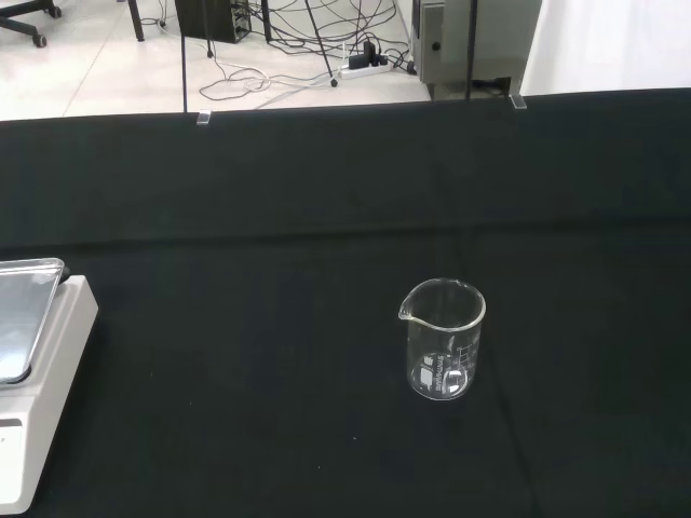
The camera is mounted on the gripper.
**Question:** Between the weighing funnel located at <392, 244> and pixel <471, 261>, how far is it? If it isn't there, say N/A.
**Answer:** N/A

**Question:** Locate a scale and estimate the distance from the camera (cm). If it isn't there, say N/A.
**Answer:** <39, 366>, 58.5 cm

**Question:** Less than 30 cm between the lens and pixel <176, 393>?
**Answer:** No

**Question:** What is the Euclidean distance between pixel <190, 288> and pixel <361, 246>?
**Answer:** 20.5 cm

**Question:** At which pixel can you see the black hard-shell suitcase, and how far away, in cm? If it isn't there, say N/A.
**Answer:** N/A

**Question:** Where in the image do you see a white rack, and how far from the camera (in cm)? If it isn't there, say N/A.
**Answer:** N/A

